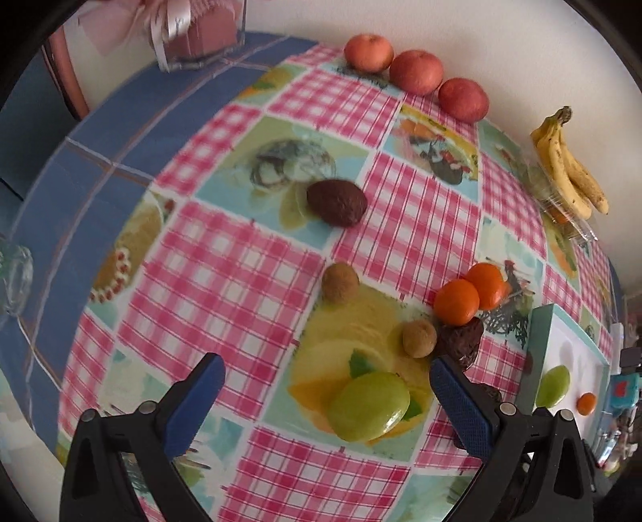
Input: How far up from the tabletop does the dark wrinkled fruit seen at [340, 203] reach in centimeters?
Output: 2.7 cm
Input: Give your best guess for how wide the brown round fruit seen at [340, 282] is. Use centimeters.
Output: 2.3 cm
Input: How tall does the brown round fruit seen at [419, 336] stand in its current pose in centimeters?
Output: 1.9 cm
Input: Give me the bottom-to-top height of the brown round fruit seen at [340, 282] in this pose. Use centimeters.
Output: 2.2 cm
